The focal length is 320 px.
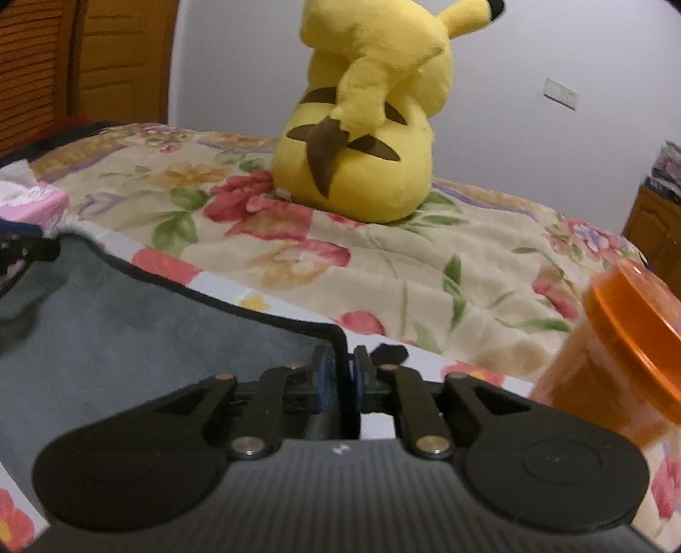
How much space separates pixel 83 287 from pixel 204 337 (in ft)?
0.42

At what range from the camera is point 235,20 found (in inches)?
44.77

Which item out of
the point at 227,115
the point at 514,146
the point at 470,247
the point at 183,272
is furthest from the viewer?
the point at 227,115

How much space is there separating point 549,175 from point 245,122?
5.080 feet

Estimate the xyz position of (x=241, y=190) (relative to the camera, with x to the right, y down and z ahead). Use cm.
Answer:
(-16.6, -14.5, 48.2)

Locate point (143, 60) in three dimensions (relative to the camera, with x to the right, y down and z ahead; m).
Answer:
(-1.056, -1.160, 1.101)

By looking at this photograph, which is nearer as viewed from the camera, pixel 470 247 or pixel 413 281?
pixel 413 281

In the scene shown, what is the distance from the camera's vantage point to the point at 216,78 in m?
1.34

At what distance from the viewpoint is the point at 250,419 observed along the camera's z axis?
65 millimetres

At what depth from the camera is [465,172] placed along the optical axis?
4.346ft

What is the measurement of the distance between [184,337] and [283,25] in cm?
157.8

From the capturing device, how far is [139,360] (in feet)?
0.53

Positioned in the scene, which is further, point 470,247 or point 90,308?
point 470,247

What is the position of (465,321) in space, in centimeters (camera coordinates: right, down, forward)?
(12.2, 4.2, 29.6)

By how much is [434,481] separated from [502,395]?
0.04m

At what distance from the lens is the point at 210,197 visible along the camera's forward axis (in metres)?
0.43

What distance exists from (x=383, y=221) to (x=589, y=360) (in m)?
0.38

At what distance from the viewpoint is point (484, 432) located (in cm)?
5.7

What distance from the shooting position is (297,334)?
0.677 feet

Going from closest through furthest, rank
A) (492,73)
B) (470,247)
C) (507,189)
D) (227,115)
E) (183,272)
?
(183,272) < (470,247) < (492,73) < (507,189) < (227,115)

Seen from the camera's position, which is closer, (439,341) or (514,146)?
(439,341)

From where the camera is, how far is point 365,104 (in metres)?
0.34

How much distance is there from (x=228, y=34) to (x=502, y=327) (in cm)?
177.4
